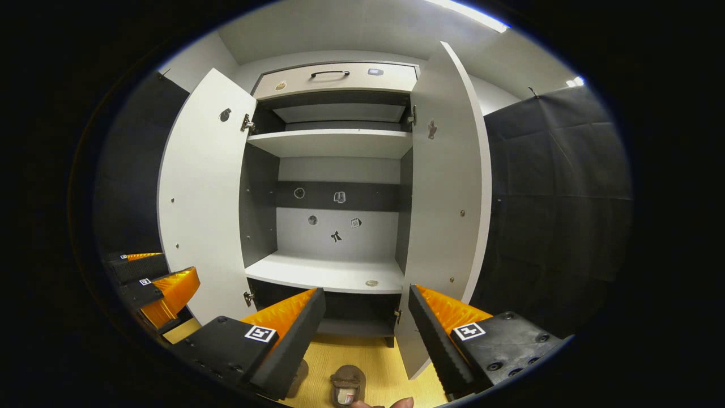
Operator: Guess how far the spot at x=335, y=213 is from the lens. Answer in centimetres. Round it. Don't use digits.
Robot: Seventy-one centimetres.
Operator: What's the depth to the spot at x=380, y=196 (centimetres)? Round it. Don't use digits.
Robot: Seventy-one centimetres.
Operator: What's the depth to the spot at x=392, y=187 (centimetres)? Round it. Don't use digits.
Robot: Seventy-one centimetres.
